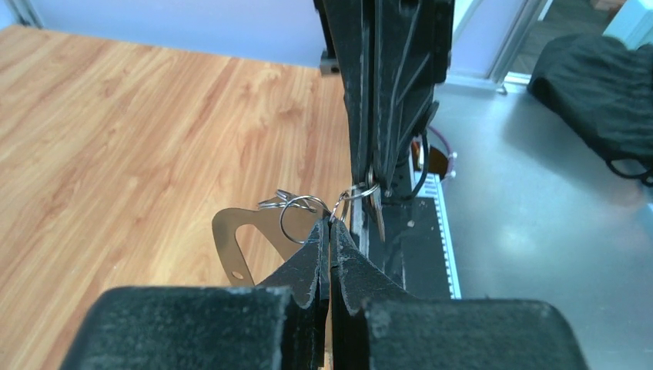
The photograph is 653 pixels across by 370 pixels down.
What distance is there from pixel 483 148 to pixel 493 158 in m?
0.03

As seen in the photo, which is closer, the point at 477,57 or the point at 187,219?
the point at 187,219

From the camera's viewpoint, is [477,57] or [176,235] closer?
[176,235]

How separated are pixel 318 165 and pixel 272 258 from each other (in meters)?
0.17

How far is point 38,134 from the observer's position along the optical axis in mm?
478

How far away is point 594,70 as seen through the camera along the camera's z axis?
23.31 inches

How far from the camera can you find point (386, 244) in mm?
417

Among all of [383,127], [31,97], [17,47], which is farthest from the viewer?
[17,47]

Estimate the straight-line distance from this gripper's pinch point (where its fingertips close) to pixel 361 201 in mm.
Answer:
29

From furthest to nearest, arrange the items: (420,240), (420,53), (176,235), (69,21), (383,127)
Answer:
(69,21) → (420,240) → (176,235) → (420,53) → (383,127)

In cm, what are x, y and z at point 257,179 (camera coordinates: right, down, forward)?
(-10.5, -1.2, 46.9)

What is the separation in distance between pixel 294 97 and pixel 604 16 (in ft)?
15.73

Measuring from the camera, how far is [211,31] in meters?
0.71

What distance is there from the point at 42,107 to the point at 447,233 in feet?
2.09

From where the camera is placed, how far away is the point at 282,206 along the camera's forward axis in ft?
0.49

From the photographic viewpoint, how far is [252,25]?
69.5cm

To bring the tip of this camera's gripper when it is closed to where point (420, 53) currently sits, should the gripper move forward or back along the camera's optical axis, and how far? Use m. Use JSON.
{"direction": "forward", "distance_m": 0.023}

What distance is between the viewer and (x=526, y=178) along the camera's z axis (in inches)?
20.82

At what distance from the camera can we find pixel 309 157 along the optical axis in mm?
509

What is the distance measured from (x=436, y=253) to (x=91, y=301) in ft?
1.27

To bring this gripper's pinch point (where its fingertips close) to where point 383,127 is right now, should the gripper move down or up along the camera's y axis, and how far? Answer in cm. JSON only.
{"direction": "up", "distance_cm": 4.4}

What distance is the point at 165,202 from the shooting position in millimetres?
426

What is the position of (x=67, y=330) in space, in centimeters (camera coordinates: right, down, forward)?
(-25.6, 13.7, 31.7)

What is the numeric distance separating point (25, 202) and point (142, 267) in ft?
0.60

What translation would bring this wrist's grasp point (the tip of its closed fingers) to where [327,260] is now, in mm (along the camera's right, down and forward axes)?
(0, 4, -49)

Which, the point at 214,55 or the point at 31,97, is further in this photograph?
the point at 214,55

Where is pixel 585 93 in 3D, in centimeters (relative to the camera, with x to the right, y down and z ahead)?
(43.7, -16.3, 56.8)
